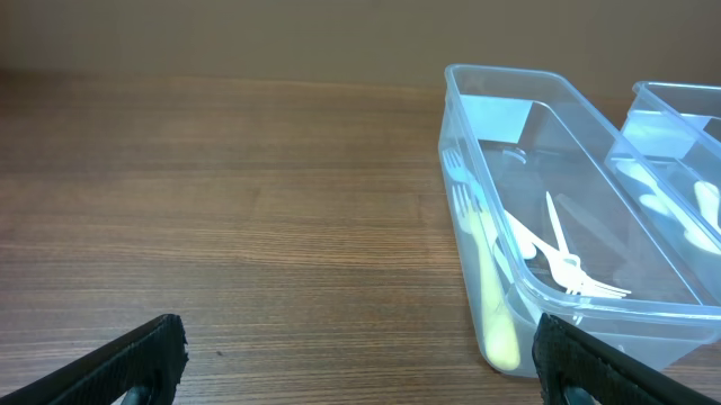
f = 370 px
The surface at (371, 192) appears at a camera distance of 381 millimeters.
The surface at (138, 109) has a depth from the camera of 487 millimeters.
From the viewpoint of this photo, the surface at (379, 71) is 584 millimeters away.
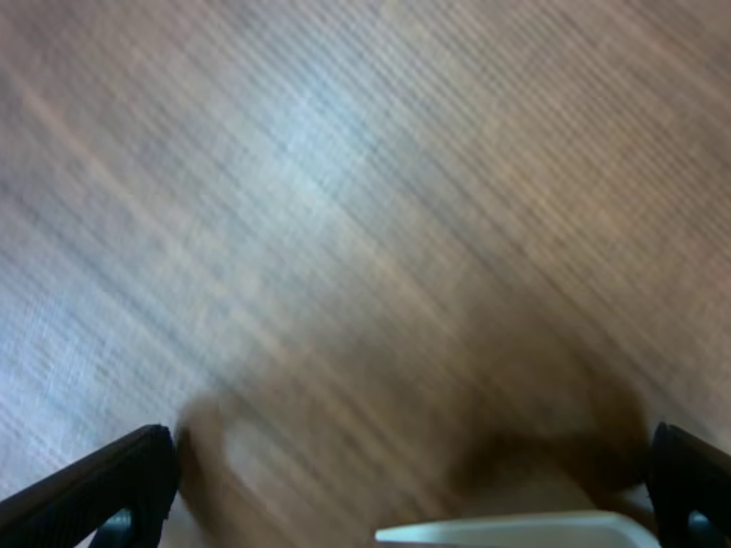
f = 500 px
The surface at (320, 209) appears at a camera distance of 107 millimeters.
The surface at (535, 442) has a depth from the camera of 101 millimeters.
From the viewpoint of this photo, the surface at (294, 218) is 107 millimeters away.
